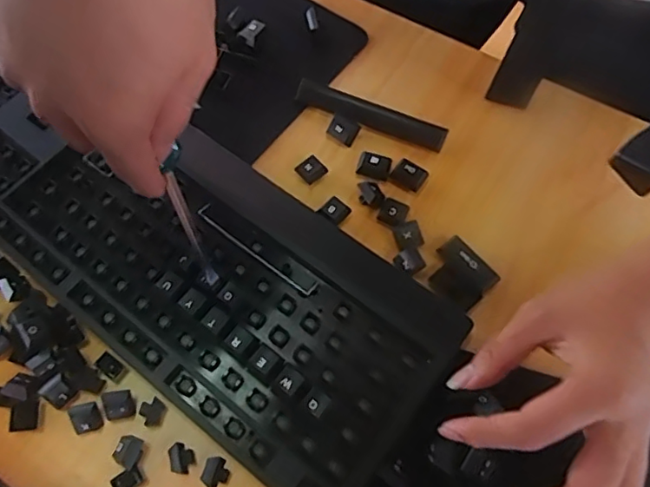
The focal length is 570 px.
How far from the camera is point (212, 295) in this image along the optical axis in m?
0.347

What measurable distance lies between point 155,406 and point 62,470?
0.213 ft

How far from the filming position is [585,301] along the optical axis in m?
0.300

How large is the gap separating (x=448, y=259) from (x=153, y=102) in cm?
23.6

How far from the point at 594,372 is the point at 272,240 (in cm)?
20.2

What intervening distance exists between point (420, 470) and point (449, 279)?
12.0cm

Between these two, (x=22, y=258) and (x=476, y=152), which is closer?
(x=22, y=258)

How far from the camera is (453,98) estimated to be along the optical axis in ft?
1.453

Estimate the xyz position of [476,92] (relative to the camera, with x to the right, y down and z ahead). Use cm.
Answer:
(11.2, -11.4, 44.4)

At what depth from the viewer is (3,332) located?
34.1cm

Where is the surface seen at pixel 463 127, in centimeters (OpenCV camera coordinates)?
(10.1, -8.5, 43.2)

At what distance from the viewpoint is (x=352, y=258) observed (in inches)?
15.35

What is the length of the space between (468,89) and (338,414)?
0.864 feet

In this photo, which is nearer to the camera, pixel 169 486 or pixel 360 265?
pixel 169 486

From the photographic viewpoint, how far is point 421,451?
0.326 metres

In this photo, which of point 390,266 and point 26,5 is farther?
point 390,266

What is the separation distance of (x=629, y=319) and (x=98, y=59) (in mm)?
264

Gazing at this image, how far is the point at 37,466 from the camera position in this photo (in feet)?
1.049

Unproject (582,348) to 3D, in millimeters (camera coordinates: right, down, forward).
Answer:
(123, 51, 287)

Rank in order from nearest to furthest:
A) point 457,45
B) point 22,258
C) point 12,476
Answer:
point 12,476, point 22,258, point 457,45

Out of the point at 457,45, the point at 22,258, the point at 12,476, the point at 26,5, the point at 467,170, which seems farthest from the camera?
the point at 457,45

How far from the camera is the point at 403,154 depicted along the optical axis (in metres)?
0.428

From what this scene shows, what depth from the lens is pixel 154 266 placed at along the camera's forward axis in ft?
1.183
